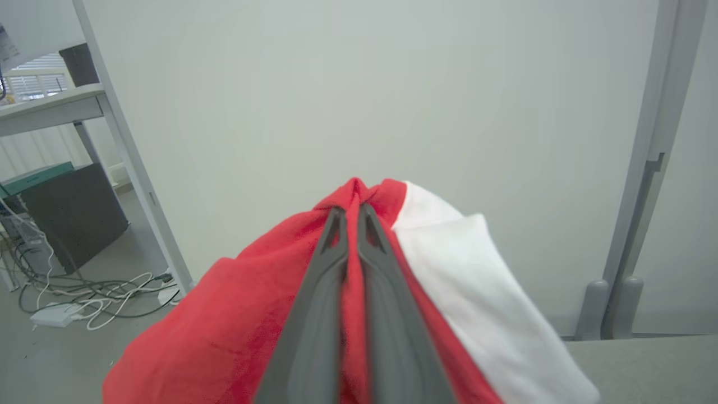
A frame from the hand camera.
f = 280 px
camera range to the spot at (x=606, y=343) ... 33 cm.
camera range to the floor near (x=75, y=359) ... 84 cm.
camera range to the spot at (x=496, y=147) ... 48 cm.
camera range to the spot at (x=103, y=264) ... 136 cm.
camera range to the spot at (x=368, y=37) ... 44 cm.
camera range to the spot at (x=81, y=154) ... 209 cm.
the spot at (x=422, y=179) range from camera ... 52 cm.
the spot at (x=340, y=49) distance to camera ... 46 cm.
